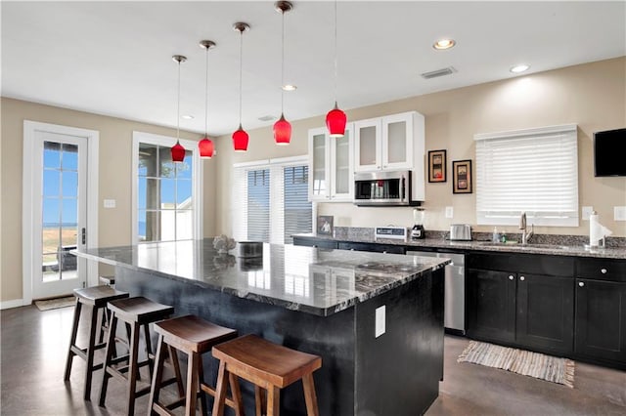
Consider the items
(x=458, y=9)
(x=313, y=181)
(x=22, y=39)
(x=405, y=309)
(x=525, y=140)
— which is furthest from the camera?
(x=313, y=181)

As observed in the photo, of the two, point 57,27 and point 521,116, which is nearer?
point 57,27

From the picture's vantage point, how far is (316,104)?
472 centimetres

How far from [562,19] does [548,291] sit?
6.84 feet

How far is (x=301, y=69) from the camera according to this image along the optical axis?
11.6ft

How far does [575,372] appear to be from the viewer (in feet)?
9.16

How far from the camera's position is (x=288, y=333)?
1.81m

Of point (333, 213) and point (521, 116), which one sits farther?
point (333, 213)

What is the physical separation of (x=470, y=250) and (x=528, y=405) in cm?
137

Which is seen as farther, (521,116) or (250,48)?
(521,116)

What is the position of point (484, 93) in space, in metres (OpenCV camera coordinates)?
(1.80, -1.21, 3.88)

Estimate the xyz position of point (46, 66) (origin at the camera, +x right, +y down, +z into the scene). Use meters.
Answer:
(-2.51, -1.33, 3.48)

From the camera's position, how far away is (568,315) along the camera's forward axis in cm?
297

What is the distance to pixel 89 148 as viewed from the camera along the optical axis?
16.9 feet

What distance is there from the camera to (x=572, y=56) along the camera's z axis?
3193 mm

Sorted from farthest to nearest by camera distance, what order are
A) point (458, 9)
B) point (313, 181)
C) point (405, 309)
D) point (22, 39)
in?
point (313, 181) → point (22, 39) → point (458, 9) → point (405, 309)

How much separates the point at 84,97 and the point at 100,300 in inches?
116

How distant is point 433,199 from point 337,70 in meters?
1.80

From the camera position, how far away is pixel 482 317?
3387 mm

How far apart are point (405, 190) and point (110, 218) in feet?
13.6

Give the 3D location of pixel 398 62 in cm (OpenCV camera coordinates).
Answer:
(78, -133, 337)

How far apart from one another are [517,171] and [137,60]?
3.77m

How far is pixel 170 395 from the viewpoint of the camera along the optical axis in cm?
244
